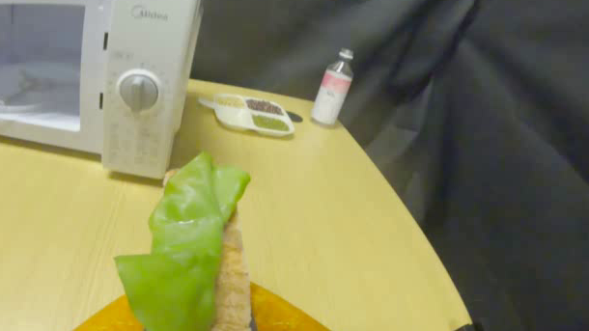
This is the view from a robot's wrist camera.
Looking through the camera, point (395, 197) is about fifty-six centimetres away.
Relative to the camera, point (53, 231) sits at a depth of twenty-three centimetres.
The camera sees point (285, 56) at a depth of seventy-two centimetres.
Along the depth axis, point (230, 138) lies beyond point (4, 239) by thirty-three centimetres.
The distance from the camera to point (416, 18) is seventy-two centimetres.
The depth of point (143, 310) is eight centimetres.
